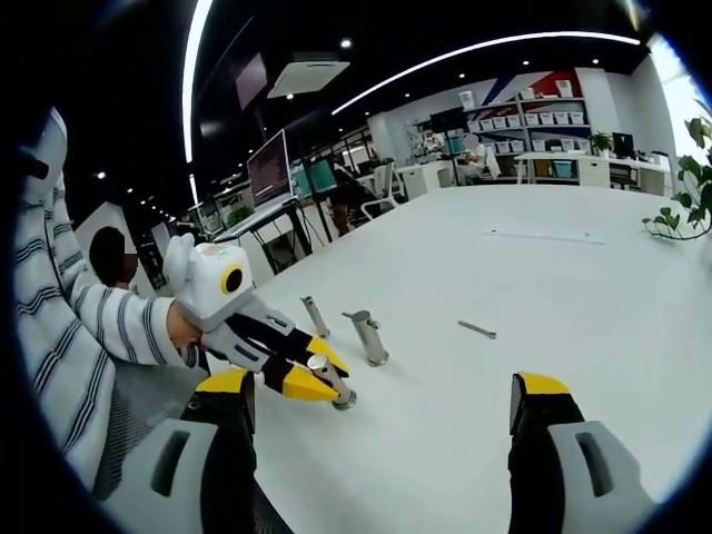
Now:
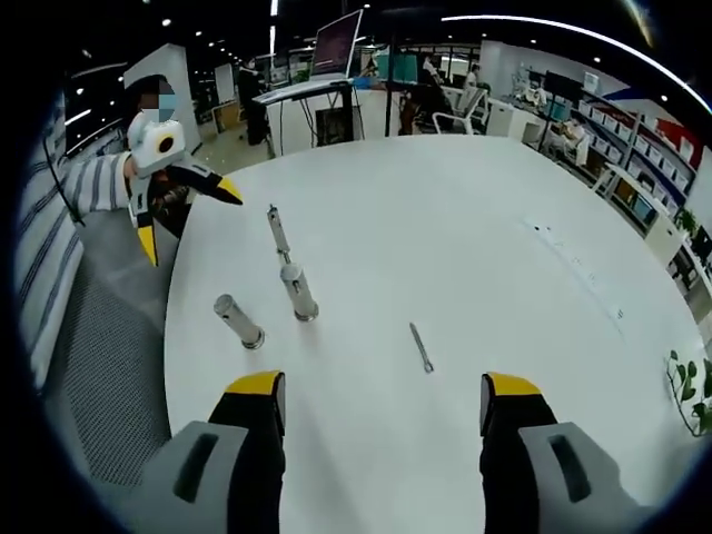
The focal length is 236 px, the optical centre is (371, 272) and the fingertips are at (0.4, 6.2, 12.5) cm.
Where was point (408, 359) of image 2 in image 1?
[472, 340]
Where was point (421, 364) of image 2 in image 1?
[484, 337]
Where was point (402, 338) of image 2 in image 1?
[458, 332]
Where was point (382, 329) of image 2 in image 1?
[442, 336]
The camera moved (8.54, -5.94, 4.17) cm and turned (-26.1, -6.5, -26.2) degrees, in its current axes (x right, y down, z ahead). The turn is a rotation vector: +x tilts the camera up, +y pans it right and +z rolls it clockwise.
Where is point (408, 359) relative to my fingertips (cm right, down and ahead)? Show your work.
In image 1: (472, 340)
Lens distortion: too large to triangulate
Depth ≈ 19.7 cm
Right of the camera ≈ 3.3 cm
Down from the camera ≈ 7.7 cm
Offset = (right, down, depth) - fingertips = (3.3, 7.7, 19.7) - (0.4, 6.2, 12.5) = (2.9, 1.5, 7.2) cm
Between the fingers? no
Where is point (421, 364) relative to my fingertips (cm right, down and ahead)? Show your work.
In image 1: (484, 337)
Lens distortion: too large to triangulate
Depth ≈ 19.3 cm
Right of the camera ≈ 4.4 cm
Down from the camera ≈ 8.1 cm
Offset = (right, down, depth) - fingertips = (4.4, 8.1, 19.3) - (0.4, 6.2, 12.5) = (4.0, 1.9, 6.8) cm
Between the fingers? no
